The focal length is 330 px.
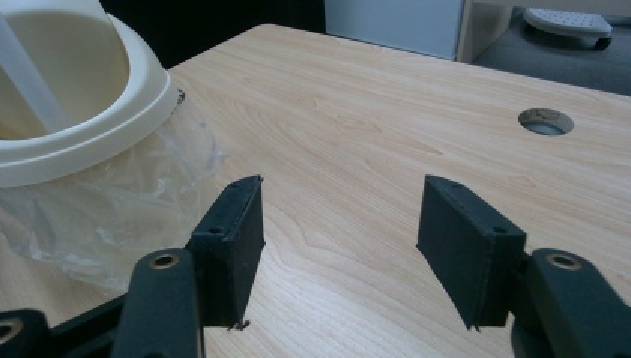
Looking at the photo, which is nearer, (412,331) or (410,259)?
(412,331)

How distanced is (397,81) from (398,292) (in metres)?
0.296

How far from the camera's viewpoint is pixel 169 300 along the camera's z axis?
0.056m

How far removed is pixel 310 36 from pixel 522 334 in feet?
1.980

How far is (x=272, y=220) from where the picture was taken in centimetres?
29.7

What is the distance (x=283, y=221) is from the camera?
29.4cm

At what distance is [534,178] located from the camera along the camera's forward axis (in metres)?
0.285

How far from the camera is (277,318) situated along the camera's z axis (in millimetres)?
231

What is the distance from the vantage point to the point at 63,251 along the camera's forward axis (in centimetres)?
20.8

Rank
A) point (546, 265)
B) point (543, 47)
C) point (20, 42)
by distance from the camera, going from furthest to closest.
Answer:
point (543, 47), point (20, 42), point (546, 265)

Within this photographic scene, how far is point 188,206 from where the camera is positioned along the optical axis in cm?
23.6

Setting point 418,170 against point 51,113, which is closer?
point 51,113

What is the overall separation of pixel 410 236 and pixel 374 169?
85mm

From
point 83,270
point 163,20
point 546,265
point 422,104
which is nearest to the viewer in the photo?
point 546,265

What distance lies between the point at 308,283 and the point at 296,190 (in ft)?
0.327

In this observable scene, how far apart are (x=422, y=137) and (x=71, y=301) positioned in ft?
1.164

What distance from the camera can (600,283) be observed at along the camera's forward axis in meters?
0.060

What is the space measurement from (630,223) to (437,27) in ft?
4.790

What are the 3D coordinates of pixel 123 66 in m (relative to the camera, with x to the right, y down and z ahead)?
(-0.125, -0.073, 0.212)

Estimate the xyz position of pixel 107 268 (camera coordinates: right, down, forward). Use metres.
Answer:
(-0.143, 0.061, 0.222)

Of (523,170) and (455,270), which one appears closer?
(455,270)

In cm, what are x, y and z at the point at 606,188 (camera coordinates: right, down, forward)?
(23.9, 0.8, 26.7)

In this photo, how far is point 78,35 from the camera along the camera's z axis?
19.0 cm
